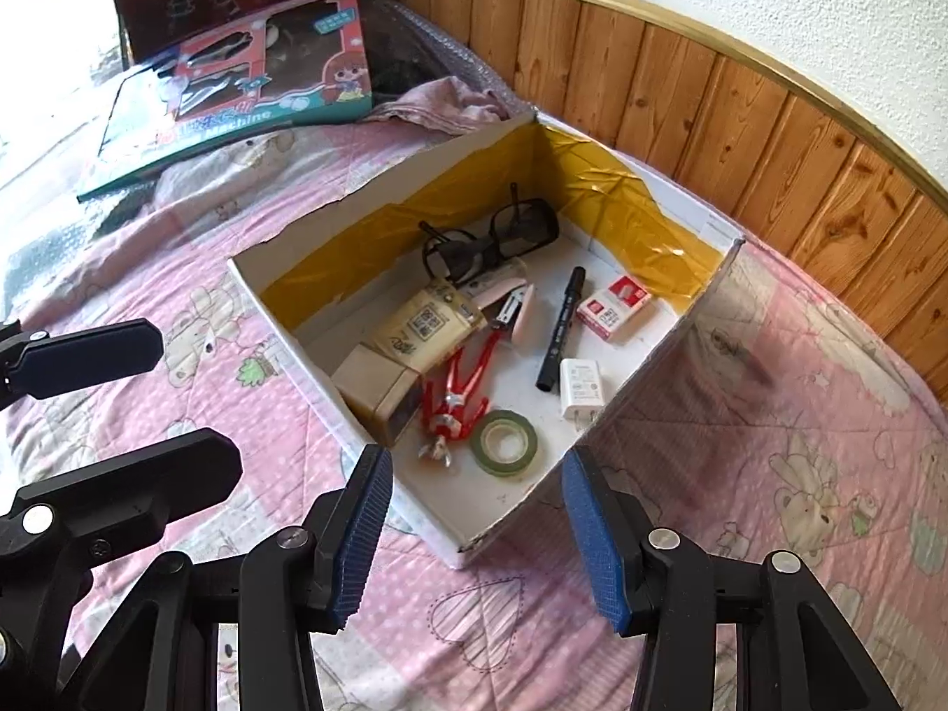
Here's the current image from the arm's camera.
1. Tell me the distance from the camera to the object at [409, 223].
approx. 35.3 centimetres
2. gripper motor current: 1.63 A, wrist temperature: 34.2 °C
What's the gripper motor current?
The gripper motor current is 1.63 A.
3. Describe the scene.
An open box holding small items such as glasses, a marker, a charger and a roll of tape sits on a pink patterned quilt. Black gripper fingers with blue pads reach in from the bottom of the view. Wood paneling runs along the wall behind, and a colorful toy package lies at the upper left.
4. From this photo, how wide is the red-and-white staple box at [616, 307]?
approx. 3.9 centimetres
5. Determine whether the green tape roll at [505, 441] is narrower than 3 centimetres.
nope
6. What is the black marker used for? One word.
Writing
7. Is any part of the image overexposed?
Yes, the upper left corner is washed out by bright light.
